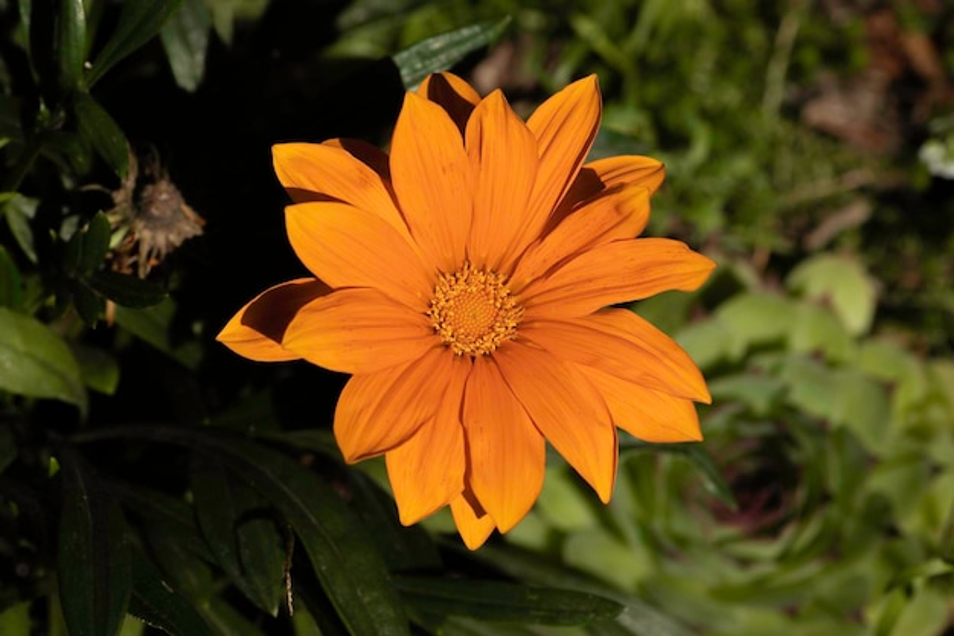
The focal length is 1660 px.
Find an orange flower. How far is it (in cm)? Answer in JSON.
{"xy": [479, 302], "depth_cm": 30.0}
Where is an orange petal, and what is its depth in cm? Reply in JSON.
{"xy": [622, 351], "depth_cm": 28.5}
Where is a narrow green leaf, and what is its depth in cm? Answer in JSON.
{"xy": [505, 601], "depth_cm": 31.8}
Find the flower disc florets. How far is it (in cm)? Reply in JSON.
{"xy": [474, 310], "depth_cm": 30.0}
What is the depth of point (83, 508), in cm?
29.1
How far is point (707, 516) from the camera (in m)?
0.390
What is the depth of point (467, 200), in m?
0.290
